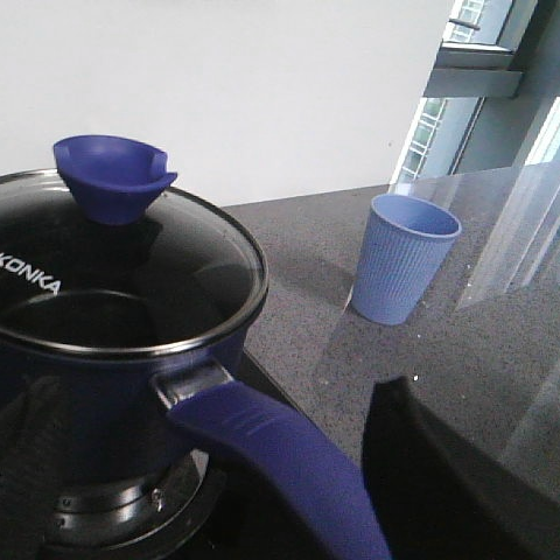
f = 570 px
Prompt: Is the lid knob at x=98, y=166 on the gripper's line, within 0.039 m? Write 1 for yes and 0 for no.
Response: 0

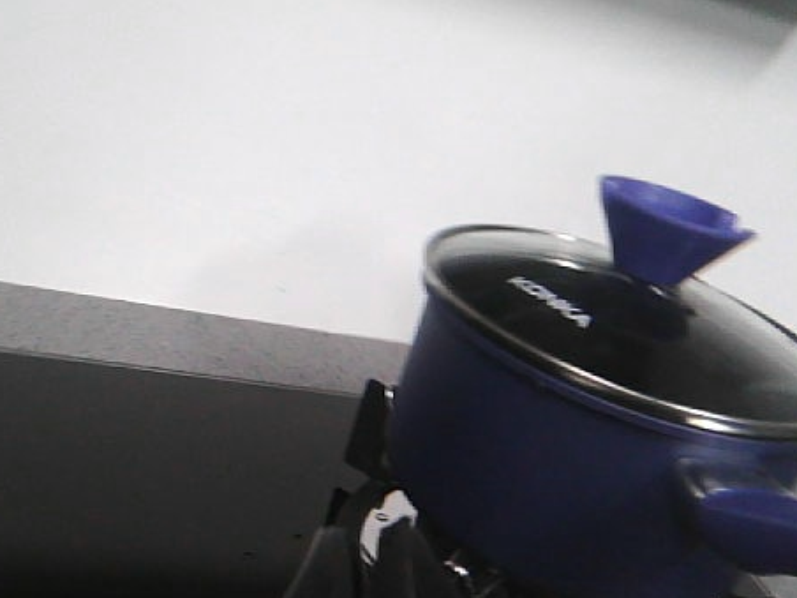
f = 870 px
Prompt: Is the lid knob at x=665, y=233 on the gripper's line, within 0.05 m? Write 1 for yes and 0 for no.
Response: 0

